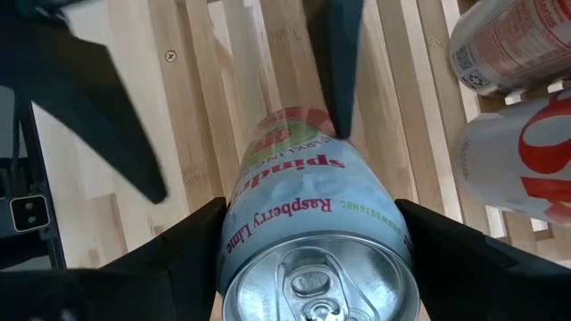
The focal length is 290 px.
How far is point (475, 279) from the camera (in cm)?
6.7
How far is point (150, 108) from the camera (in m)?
0.390
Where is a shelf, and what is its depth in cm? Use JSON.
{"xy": [222, 89], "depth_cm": 21.2}
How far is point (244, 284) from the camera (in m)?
0.075
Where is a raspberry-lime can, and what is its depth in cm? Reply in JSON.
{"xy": [314, 234], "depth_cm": 7.0}
